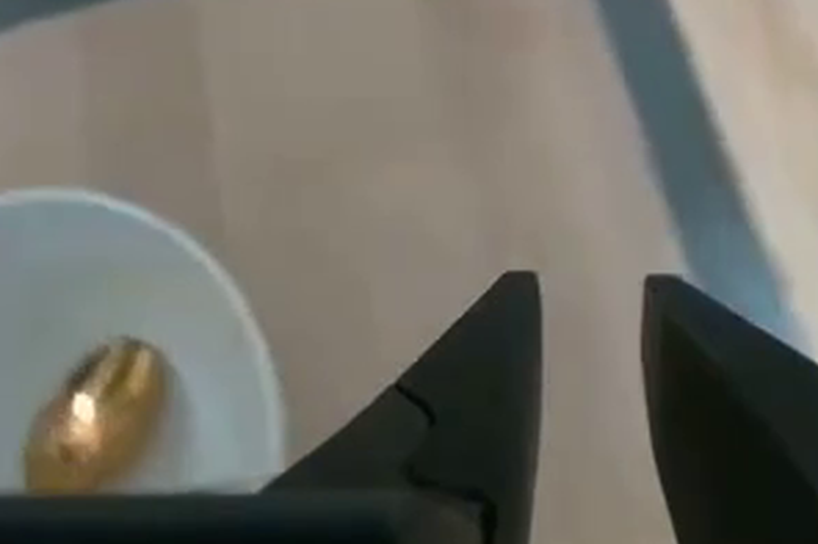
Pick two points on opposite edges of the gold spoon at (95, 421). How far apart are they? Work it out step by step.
Real size ~ 3.4 cm
Endpoints: (57, 393), (139, 454)
Size in pixels = sqrt((139 - 57)**2 + (454 - 393)**2) = 102 px
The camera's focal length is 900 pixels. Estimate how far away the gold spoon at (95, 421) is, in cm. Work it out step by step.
Depth = focal length * real size / size in pixels = 900 * 3.4 / 102 = 30.0 cm
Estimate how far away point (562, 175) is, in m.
0.31
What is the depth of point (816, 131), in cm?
30.7
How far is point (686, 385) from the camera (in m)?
0.09
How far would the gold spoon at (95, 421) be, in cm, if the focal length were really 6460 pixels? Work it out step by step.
Depth = focal length * real size / size in pixels = 6460 * 3.4 / 102 = 215.3 cm
